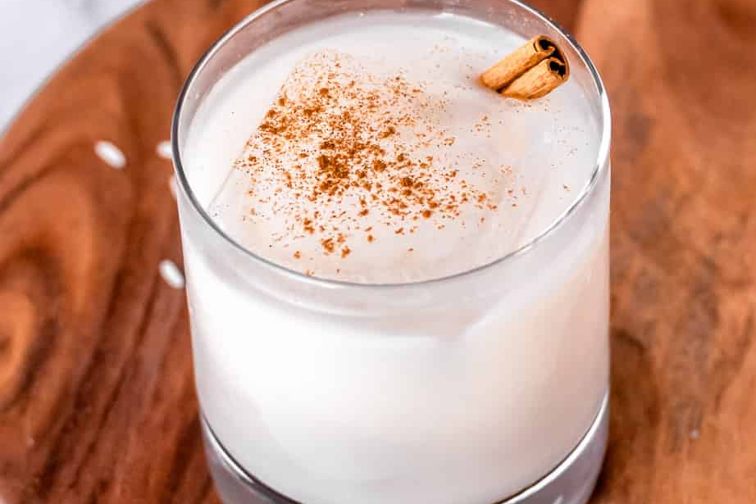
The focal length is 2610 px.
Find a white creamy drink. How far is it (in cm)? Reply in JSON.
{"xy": [398, 243], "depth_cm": 47.1}
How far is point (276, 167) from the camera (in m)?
0.487
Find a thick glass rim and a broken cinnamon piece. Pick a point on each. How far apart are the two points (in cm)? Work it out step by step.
Thick glass rim: pixel (401, 284), depth ≈ 45.5 cm
Broken cinnamon piece: pixel (528, 70), depth ≈ 49.2 cm
Offset across the image ≈ 4.5 cm
Depth offset = 49.2 - 45.5 = 3.7 cm
Distance = √(offset across the image² + depth offset²) = √(4.5² + 3.7²) = 5.8 cm
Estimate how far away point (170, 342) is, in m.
0.563
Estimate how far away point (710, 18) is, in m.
0.626
